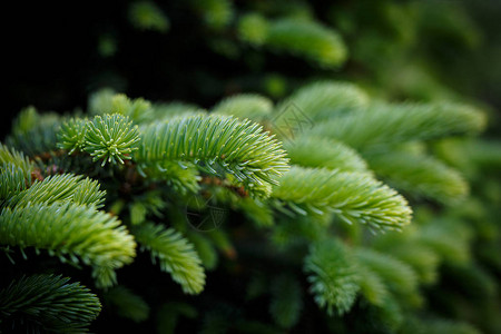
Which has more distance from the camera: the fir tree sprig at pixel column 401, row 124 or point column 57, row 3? point column 57, row 3
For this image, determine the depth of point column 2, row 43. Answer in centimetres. 27.1 cm
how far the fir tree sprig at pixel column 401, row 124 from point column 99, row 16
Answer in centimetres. 21.8 cm
